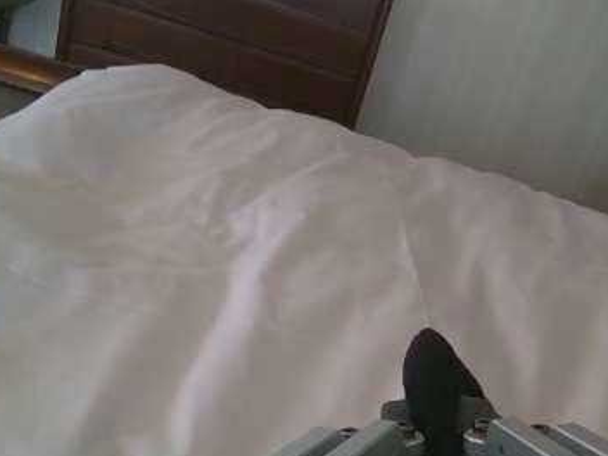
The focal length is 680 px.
the spot at pixel (498,92) depth: 3.18 meters.
estimated 3D distance, the spot at pixel (418,14) to the spot at pixel (498,92): 0.52 meters.
range to the spot at pixel (418,14): 3.06 meters.
